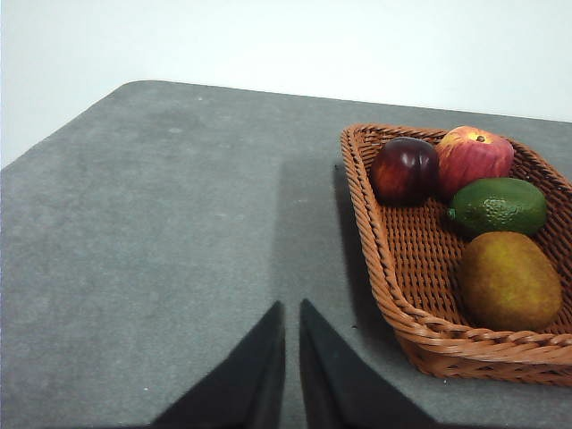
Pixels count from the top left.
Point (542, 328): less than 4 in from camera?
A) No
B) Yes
A) No
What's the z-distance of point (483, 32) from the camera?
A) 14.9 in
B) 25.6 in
B) 25.6 in
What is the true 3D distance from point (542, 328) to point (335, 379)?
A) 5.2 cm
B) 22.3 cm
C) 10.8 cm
B) 22.3 cm
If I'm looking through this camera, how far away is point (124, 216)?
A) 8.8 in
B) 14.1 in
B) 14.1 in
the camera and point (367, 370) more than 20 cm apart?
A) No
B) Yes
A) No
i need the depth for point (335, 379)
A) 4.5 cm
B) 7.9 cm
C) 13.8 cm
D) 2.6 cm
B) 7.9 cm
